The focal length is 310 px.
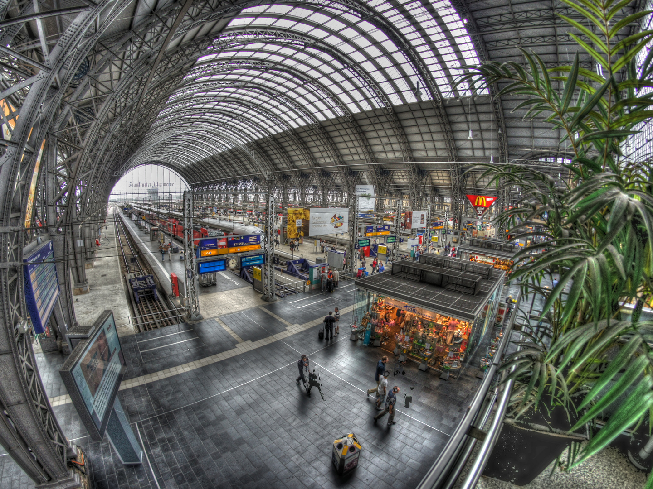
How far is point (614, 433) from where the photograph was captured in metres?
1.22

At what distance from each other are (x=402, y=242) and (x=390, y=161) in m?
11.3

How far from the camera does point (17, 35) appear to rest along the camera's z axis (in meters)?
8.91

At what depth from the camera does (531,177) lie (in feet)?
9.29

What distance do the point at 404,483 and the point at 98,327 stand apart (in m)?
7.37

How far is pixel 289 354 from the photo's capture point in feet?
42.0

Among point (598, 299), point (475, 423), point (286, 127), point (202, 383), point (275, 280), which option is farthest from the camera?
point (286, 127)

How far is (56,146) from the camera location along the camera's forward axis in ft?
44.9

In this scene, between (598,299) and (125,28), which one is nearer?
(598,299)

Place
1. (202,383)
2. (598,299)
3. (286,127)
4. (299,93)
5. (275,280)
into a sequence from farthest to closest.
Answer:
(286,127), (299,93), (275,280), (202,383), (598,299)

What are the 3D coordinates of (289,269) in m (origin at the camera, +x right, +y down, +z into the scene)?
(-3.15, 2.13, 26.12)

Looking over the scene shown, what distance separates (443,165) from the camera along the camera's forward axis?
1568 inches

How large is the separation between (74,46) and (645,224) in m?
7.40

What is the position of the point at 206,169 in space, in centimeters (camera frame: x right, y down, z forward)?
(-3108, -1942, 7967)

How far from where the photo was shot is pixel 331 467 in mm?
7447

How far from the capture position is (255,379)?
1096cm

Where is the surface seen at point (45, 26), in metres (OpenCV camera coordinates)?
(-8.34, -6.47, 9.09)

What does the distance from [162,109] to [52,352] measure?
71.8ft

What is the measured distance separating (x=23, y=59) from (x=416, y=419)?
1172 centimetres

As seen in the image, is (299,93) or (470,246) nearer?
(470,246)

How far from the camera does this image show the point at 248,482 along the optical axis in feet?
22.9

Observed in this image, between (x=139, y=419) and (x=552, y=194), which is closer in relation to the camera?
(x=552, y=194)

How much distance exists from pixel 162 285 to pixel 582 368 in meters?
25.0
